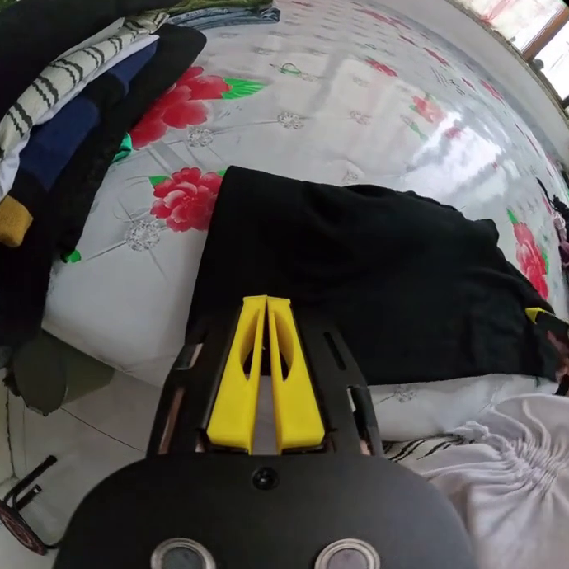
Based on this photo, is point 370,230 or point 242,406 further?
point 370,230

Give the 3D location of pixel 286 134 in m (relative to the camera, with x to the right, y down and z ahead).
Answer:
(0.004, -0.165, 0.226)

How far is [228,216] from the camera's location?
157mm

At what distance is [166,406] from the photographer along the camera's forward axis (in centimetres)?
6.2

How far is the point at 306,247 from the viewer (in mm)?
164

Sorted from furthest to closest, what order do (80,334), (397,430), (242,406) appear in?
(397,430) → (80,334) → (242,406)

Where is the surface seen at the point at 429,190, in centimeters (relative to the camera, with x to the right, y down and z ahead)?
(18.8, -12.3, 25.6)

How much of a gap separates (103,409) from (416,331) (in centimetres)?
109.4

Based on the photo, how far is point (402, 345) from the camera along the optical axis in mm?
179

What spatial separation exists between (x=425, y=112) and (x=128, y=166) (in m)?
0.49

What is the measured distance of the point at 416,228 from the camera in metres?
0.18

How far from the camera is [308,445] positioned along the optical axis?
58 mm

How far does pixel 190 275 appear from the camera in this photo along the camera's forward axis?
16.7 cm

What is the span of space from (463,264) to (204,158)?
291 millimetres

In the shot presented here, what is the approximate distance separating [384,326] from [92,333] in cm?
23.9

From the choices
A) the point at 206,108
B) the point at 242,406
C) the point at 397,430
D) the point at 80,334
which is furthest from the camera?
the point at 206,108

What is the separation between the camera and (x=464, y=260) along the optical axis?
212 mm

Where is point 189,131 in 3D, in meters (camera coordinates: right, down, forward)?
(-0.098, -0.163, 0.204)

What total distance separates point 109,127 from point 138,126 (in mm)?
76

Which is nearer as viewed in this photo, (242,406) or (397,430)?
(242,406)

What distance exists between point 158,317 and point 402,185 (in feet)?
0.94

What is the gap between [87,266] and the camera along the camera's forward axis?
151mm

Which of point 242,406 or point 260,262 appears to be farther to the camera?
point 260,262
